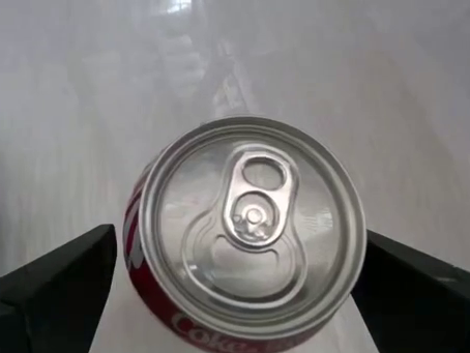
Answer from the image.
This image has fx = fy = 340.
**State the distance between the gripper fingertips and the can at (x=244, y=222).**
The can at (x=244, y=222) is located 1.1 inches from the end effector's fingertips.

